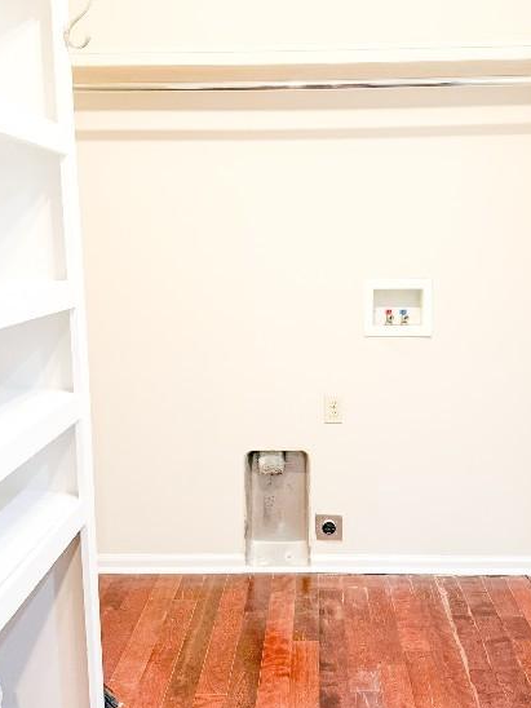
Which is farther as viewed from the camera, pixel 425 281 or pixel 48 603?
pixel 425 281

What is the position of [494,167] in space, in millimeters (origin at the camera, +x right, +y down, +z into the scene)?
(868, -709, 2362)

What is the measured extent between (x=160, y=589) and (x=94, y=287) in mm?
1212

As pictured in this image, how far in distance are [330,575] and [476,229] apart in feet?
4.91

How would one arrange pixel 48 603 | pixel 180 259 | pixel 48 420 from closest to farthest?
pixel 48 420, pixel 48 603, pixel 180 259

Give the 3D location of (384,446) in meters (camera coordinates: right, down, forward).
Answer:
(0.48, 0.37, 2.56)

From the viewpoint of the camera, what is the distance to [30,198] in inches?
62.2

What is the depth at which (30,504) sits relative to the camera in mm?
1648

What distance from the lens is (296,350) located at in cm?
253

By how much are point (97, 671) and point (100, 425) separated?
106 centimetres

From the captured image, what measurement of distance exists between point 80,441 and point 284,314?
1.06 meters

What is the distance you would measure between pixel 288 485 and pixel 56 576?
1113 millimetres

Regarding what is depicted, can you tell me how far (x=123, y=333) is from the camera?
256 centimetres

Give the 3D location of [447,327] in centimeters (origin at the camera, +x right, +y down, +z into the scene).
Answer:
(71, -10, 247)

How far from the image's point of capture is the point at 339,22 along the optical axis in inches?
90.8

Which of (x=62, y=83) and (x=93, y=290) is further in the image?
(x=93, y=290)

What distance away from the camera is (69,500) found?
5.52 feet

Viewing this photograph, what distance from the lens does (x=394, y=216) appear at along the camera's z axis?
242cm

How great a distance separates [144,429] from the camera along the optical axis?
2.62m

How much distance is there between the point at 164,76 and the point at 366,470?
5.60 feet

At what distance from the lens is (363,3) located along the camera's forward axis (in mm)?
2296

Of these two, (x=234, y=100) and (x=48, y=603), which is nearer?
(x=48, y=603)

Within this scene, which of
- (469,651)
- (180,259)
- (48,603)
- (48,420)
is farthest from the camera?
(180,259)
